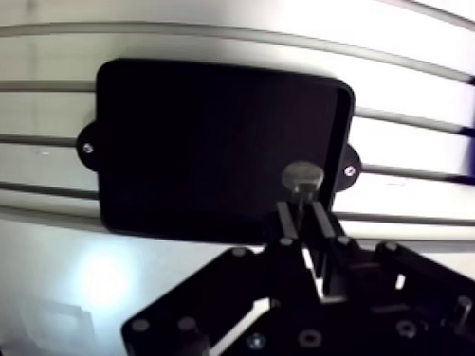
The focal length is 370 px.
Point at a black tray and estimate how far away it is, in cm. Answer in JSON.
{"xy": [193, 142], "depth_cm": 28.5}
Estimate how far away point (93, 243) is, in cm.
32.6
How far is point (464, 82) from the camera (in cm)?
27.9
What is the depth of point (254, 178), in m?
0.300
